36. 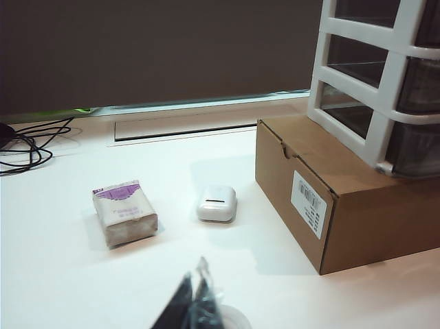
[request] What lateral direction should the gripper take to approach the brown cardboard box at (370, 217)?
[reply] Right
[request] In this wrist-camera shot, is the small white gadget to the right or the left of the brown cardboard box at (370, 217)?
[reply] Left
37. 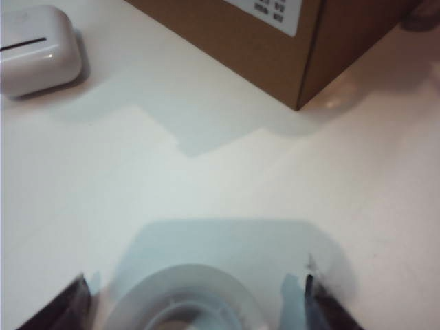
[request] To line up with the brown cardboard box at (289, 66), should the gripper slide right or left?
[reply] Right
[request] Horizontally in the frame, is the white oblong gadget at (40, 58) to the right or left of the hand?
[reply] Left
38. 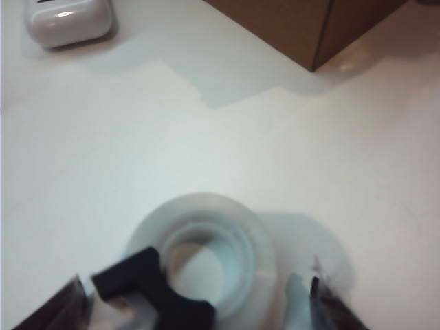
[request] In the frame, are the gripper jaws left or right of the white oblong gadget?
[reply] Right
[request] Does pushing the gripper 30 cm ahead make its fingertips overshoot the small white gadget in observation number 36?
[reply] Yep
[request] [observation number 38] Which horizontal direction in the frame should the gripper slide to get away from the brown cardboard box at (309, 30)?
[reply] Left
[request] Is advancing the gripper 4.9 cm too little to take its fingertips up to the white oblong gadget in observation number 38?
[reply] Yep
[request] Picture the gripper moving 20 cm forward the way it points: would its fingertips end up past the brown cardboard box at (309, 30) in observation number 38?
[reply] Yep
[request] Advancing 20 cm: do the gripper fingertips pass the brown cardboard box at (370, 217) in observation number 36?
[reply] Yep
